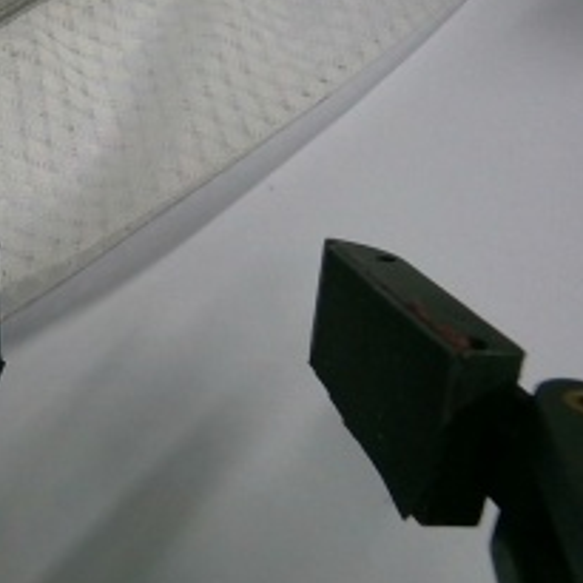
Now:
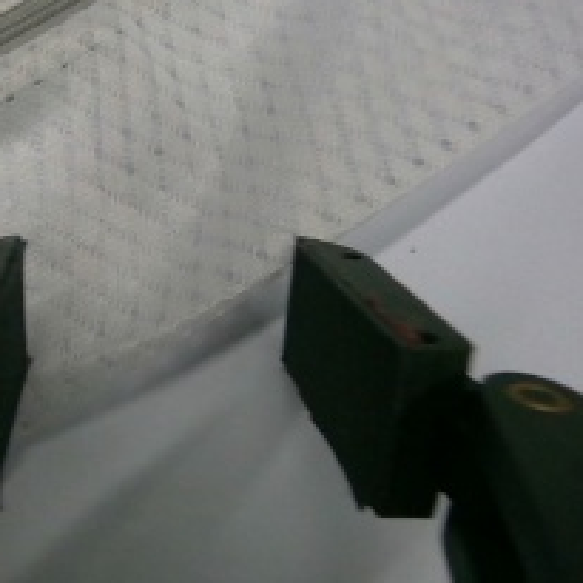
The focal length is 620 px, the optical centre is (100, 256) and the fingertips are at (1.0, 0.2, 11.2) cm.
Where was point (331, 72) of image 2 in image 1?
[200, 60]
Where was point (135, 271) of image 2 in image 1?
[58, 219]
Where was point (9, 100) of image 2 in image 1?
out of view
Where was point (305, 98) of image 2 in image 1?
[181, 79]
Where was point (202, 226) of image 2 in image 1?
[107, 176]
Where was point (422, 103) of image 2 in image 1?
[268, 79]
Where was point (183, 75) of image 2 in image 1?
[87, 71]
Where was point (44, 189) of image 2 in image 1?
out of view
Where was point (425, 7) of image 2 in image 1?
[266, 12]
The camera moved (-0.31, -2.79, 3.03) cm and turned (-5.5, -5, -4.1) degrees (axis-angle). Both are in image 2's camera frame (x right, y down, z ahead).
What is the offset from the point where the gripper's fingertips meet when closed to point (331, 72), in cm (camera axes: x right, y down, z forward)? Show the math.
In image 1: (200, 60)
Lens distortion: small
Without the rotation = (200, 60) rotated by (5.5, 5, 4.1) degrees = (278, -2)
Disparity in y = -2 - 72 = -74 px
Pixels from centre = -2 - 256 = -258 px
Depth = (focal length × move down - pixels from centre × move ahead) / disparity = (620 × (-2.79) - (-258) × 3.03) / (-74) = (-1729.8 - (-781.74)) / (-74) = -948.06 / (-74) = 12.8 cm
Right of the camera = (x - centre x) × depth / focal length = (331 - 100) × 12.8 / 620 = 4.8 cm
Down from the camera = (y - centre y) × depth / focal length = (72 - 256) × 12.8 / 620 = -3.8 cm
Offset = (right, down, depth) - fingertips = (4.8, -3.8, 12.8) - (1.0, 0.2, 11.2) = (3.8, -4.0, 1.6) cm
Would the fingertips close on that exact spot? no
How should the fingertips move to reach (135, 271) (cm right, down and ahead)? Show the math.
In image 1: (58, 219)
Lens distortion: small
Without the rotation = (58, 219) rotated by (5.5, 5, 4.1) degrees = (117, 158)
Disparity in y = 158 - 271 = -113 px
Pixels from centre = 158 - 256 = -98 px
Depth = (focal length × move down - pixels from centre × move ahead) / disparity = (620 × (-2.79) - (-98) × 3.03) / (-113) = (-1729.8 - (-296.94)) / (-113) = -1432.86 / (-113) = 12.7 cm
Right of the camera = (x - centre x) × depth / focal length = (135 - 100) × 12.7 / 620 = 0.7 cm
Down from the camera = (y - centre y) × depth / focal length = (271 - 256) × 12.7 / 620 = 0.3 cm
Offset = (right, down, depth) - fingertips = (0.7, 0.3, 12.7) - (1.0, 0.2, 11.2) = (-0.3, 0.1, 1.5) cm
Would the fingertips close on that exact spot? maybe
